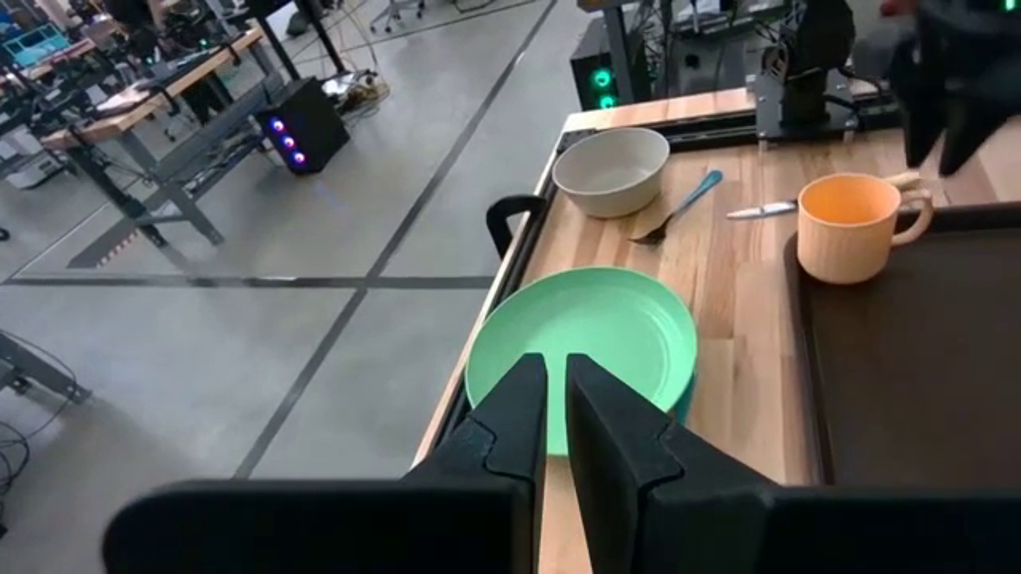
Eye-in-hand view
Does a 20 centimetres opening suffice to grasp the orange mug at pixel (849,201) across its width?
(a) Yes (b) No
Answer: (a) Yes
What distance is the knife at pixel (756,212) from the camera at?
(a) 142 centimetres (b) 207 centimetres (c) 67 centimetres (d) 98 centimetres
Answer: (c) 67 centimetres
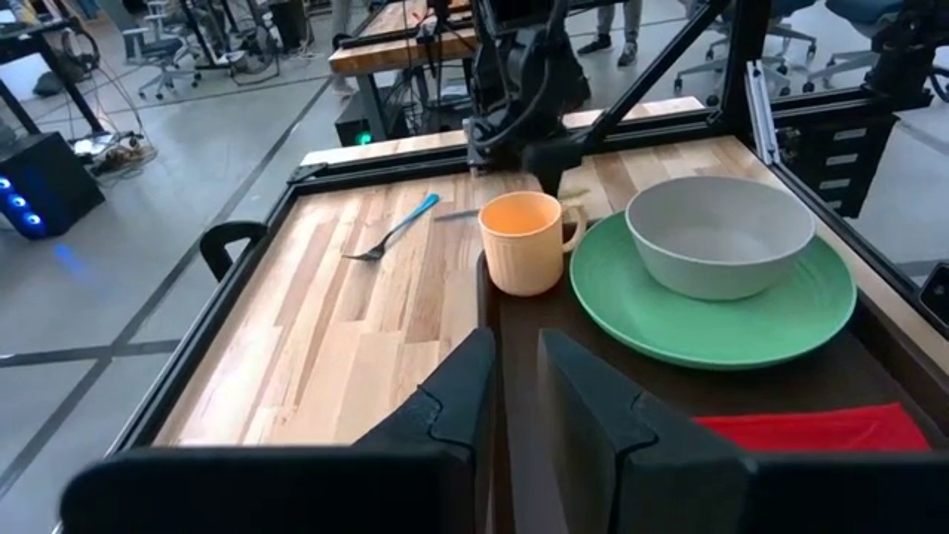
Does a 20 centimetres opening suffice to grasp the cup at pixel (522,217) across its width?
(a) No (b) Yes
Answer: (b) Yes
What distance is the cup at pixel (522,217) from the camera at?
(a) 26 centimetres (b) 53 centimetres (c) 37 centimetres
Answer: (b) 53 centimetres
